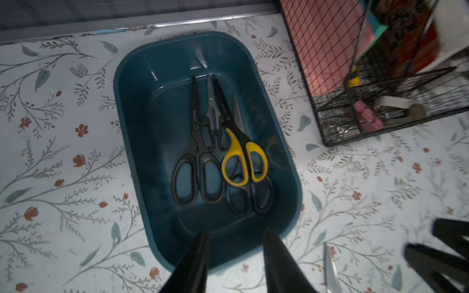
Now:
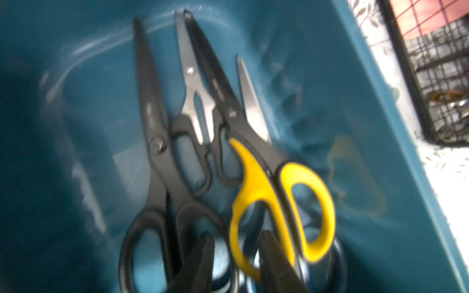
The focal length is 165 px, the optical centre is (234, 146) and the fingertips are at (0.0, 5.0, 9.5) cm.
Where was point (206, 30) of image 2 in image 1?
[220, 83]
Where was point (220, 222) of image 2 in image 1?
[218, 163]
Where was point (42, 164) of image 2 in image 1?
[147, 128]
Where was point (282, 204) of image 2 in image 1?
[245, 158]
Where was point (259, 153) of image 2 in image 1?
[238, 136]
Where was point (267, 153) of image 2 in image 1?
[242, 136]
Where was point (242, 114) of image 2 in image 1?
[232, 119]
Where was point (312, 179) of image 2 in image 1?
[259, 150]
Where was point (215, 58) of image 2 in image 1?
[223, 94]
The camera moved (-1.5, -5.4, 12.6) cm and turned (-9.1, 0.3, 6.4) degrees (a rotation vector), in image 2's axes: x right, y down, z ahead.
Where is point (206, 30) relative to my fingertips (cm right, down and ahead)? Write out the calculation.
Same point in image 1: (220, 83)
Lens distortion: small, but non-square pixels can throw off triangulation
Depth: about 11.3 cm
Right of the camera: about -1.9 cm
Down from the camera: about -7.5 cm
From the fingertips = (right, down, depth) - fingertips = (-1.9, -7.5, 11.3) - (0.0, 5.0, 9.5) = (-1.9, -12.5, 1.8) cm
Between the fingers? no
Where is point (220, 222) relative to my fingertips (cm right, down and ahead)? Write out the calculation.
Same point in image 1: (218, 163)
Lens distortion: small
Corrected for the turn = (218, 163) rotated by (9.1, -0.3, -6.4) degrees = (218, 139)
Disparity in y = 139 - 222 = -83 px
Pixels from centre = 139 - 146 = -7 px
Depth = (focal length * move down - pixels from centre * move ahead) / disparity = (165 * (-5.4) - (-7) * 12.6) / (-83) = (-891 - (-88.2)) / (-83) = -802.8 / (-83) = 9.7 cm
Right of the camera: about -0.8 cm
Down from the camera: about 4.2 cm
From the fingertips = (right, down, depth) - fingertips = (-0.8, 4.2, 9.7) - (0.0, 5.0, 9.5) = (-0.8, -0.8, 0.2) cm
Between the fingers? maybe
